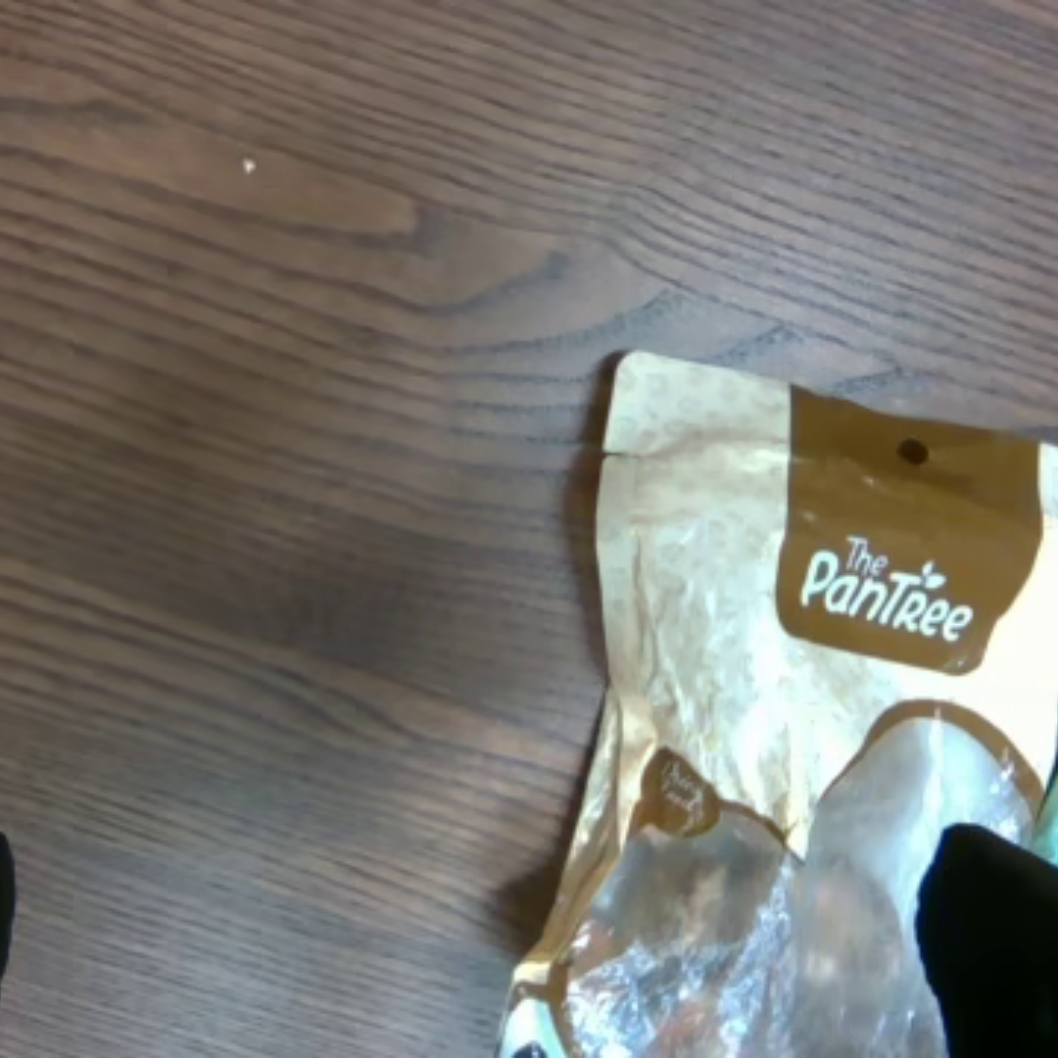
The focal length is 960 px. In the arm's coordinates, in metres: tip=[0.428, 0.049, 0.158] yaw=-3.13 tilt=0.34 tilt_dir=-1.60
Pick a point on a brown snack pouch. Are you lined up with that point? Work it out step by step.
Brown snack pouch: at (883, 571)
Where the gripper would land: (443, 586)
Gap right in the image ≈ 0.105 m
Gap up in the image ≈ 0.009 m
Image right, in the arm's axes = (cos(yaw), sin(yaw)) = (cos(-3.13), sin(-3.13)) = (-1.000, -0.012)
Image up, in the arm's axes = (-sin(yaw), cos(yaw)) = (0.012, -1.000)
Move = gap right × image right + gap up × image up = 0.105 × (-1.000, -0.012) + 0.009 × (0.012, -1.000) = (-0.105, -0.010) m
New position = tip + move = (0.428, 0.049) + (-0.105, -0.010) = (0.323, 0.039) m
Length of the move = √((-0.105)² + (-0.010)²) = 0.105 m
Lined up (within 0.02 m)? 0.105 ≥ 0.02, so no
